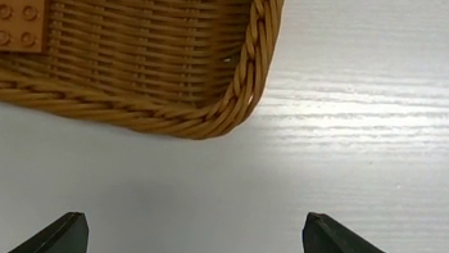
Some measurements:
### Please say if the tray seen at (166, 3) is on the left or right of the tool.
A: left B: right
A: left

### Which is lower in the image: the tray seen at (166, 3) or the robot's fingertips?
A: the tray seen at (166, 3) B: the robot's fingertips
B: the robot's fingertips

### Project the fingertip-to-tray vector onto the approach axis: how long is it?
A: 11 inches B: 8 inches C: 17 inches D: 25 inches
B: 8 inches

